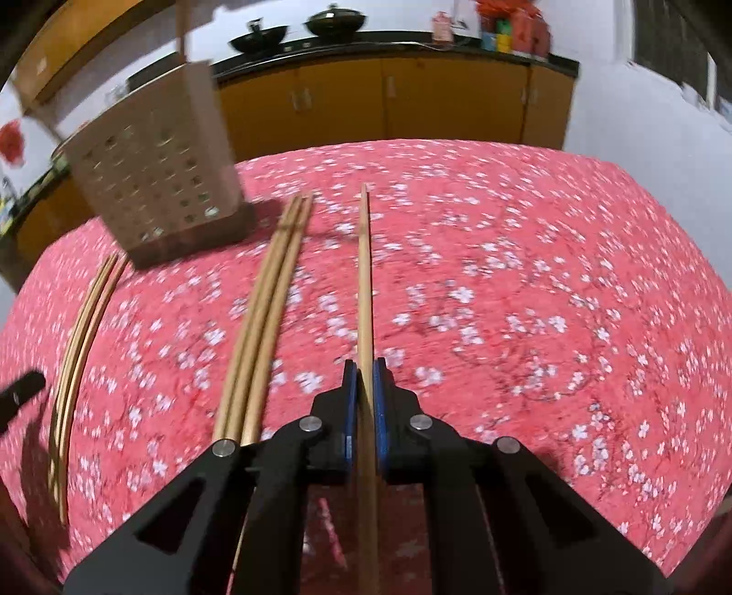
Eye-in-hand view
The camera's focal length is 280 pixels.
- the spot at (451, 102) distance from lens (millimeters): 1086
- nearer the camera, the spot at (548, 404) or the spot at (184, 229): spot at (548, 404)
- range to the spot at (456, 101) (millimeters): 1084
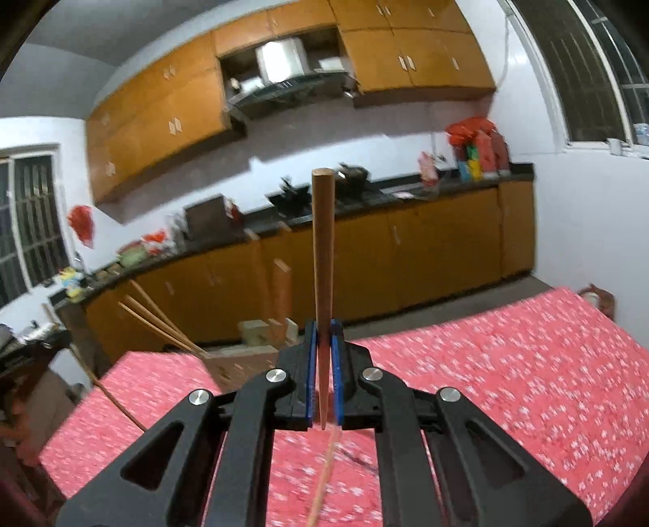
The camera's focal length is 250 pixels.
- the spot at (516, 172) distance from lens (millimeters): 1381
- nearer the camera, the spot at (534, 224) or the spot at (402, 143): spot at (534, 224)
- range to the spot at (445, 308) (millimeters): 1515
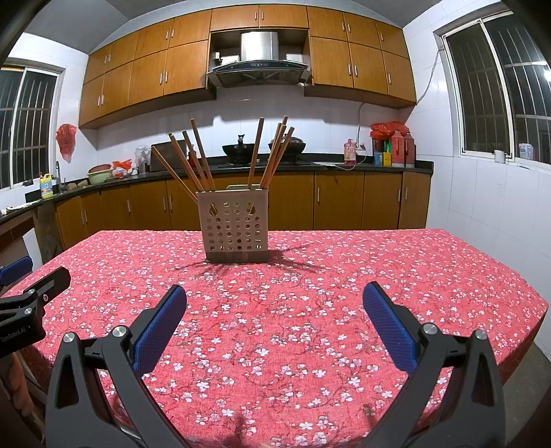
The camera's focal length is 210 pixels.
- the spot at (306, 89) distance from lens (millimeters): 1723
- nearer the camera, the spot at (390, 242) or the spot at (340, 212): spot at (390, 242)
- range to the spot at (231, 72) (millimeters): 1405
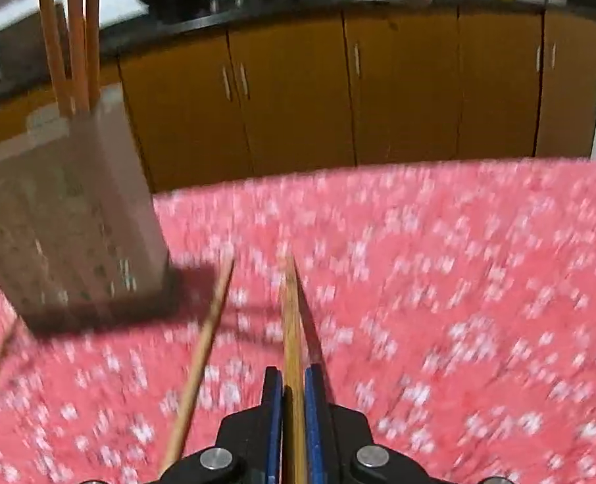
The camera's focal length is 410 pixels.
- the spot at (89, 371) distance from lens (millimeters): 226
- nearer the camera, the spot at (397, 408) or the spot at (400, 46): spot at (397, 408)
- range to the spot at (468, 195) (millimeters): 344
